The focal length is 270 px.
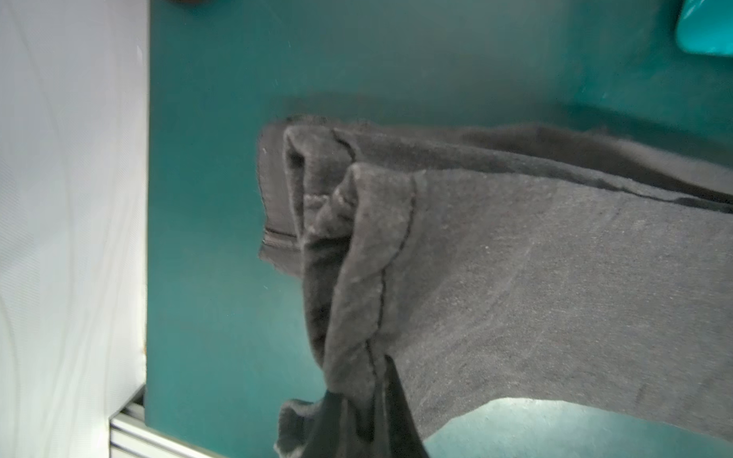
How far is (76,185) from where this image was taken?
29.7 cm

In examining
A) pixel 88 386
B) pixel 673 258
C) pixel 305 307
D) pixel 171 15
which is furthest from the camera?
pixel 88 386

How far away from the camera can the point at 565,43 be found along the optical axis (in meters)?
0.22

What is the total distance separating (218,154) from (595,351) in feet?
1.31

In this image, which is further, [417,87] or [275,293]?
[275,293]

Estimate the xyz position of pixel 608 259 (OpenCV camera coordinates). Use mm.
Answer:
(168, 20, 184)

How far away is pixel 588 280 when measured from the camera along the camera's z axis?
0.19m

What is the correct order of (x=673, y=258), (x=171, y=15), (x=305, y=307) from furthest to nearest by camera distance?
(x=171, y=15), (x=673, y=258), (x=305, y=307)

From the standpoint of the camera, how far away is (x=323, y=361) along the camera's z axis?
3.33 inches

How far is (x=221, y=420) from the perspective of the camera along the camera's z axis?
1.203 feet

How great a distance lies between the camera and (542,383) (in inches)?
8.80

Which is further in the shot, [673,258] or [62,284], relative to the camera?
[62,284]

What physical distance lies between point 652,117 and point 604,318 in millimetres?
161

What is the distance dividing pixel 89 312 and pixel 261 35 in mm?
376

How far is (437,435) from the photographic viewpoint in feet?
0.99

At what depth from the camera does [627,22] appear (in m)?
0.21

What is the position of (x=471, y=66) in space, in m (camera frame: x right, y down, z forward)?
(0.094, -0.138, 0.237)

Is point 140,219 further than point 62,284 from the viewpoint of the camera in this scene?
Yes

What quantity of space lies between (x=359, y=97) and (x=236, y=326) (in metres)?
0.29

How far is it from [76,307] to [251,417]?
0.24 m

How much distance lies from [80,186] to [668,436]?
65.2 centimetres

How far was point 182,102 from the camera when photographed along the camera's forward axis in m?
0.30

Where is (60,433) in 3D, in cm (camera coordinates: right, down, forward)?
(-37.4, 23.4, 33.2)
